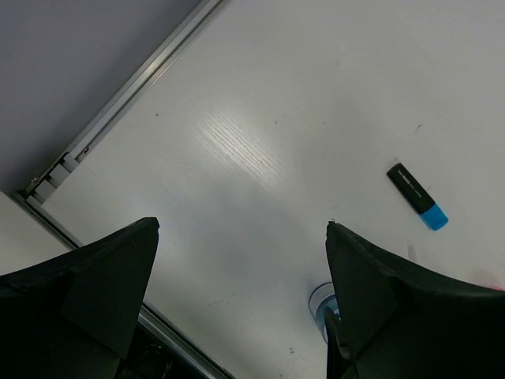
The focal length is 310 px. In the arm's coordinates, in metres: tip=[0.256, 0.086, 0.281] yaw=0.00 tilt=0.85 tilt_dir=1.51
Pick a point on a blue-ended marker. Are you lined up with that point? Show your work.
Blue-ended marker: pixel (409, 187)
Spot straight below the gripper: (235, 198)
Error right in the image ~ 0.233 m
Error up in the image ~ 0.017 m
Image right, in the arm's axes = (cos(yaw), sin(yaw)) = (cos(0.00), sin(0.00)) = (1.000, 0.000)
Image up, in the arm's axes = (-sin(yaw), cos(yaw)) = (0.000, 1.000)
Move = error right * image right + error up * image up = 0.233 * (1.000, 0.000) + 0.017 * (0.000, 1.000) = (0.233, 0.017) m
Target = tip + move = (0.256, 0.086) + (0.233, 0.017) = (0.489, 0.103) m
Distance to move = sqrt(0.233**2 + 0.017**2) = 0.234 m
Lined up (within 0.02 m)? 0.234 >= 0.02, so no
